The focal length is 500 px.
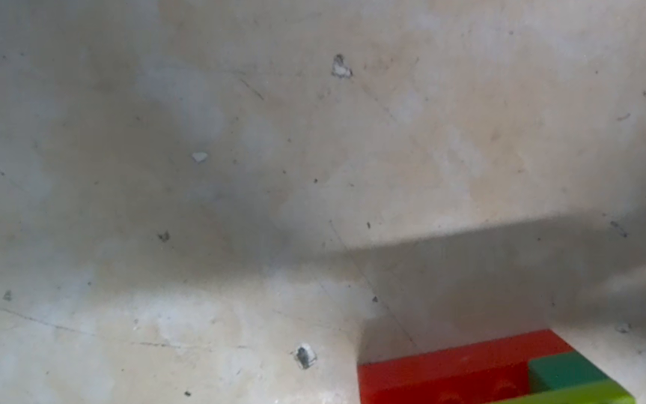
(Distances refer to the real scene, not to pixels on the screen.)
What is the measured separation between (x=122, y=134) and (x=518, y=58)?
114 mm

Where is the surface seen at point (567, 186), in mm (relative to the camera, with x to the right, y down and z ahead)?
(76, -5, 147)

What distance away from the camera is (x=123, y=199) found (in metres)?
0.154

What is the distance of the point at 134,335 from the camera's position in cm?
15.6

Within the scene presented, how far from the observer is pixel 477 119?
147mm

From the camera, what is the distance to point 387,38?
0.147m

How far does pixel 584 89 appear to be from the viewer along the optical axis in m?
0.145

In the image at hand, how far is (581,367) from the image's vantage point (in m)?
0.116

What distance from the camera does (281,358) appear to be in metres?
0.154

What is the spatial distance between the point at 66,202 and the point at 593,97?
0.509 feet

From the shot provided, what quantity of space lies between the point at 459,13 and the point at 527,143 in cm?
4.1

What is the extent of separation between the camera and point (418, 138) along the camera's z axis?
5.83 inches

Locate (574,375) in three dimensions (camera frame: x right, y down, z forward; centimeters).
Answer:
(6.3, 4.1, 11.4)

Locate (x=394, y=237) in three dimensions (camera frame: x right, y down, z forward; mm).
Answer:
(22, 10, 150)

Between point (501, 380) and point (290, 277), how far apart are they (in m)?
0.067

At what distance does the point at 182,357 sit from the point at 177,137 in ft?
0.196

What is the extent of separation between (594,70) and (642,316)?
7.6cm

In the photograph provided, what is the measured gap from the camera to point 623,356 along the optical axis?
0.149 m
